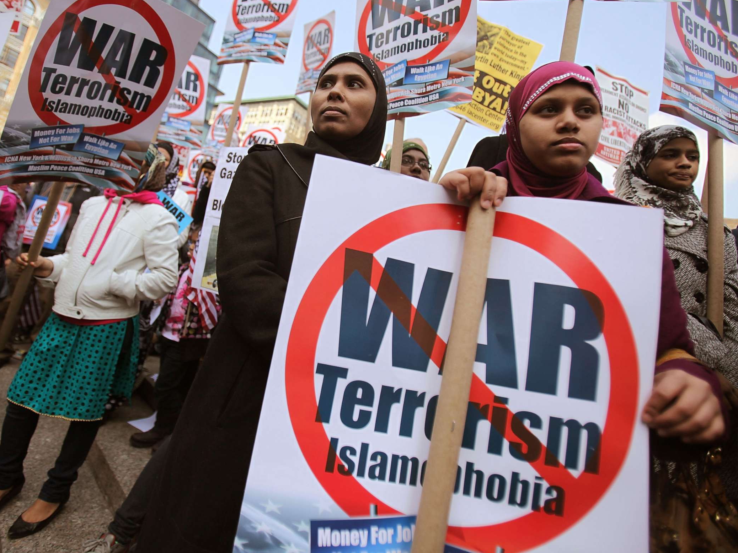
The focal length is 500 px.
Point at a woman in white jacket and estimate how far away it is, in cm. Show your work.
Location: (84, 341)
Opposite edges: (9, 535), (161, 156)
Size in the image = √((161 - 9)² + (535 - 156)²) = 408 px
True size ≈ 147.5 cm
Depth = focal length × true size / size in the image = 500 × 147.5 / 408 = 180.8 cm
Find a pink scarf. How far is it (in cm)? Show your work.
Location: (516, 153)
Opposite edges: (543, 196), (545, 65)
Size in the image = √((545 - 543)² + (196 - 65)²) = 131 px
True size ≈ 26.0 cm
Depth = focal length × true size / size in the image = 500 × 26.0 / 131 = 99.2 cm
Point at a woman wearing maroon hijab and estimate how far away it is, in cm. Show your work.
Location: (562, 172)
Opposite edges: (529, 75), (708, 443)
Size in the image = √((708 - 529)² + (443 - 75)²) = 409 px
True size ≈ 78.3 cm
Depth = focal length × true size / size in the image = 500 × 78.3 / 409 = 95.7 cm
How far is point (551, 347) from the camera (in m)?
0.754
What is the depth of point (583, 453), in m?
0.724
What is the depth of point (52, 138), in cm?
186.4
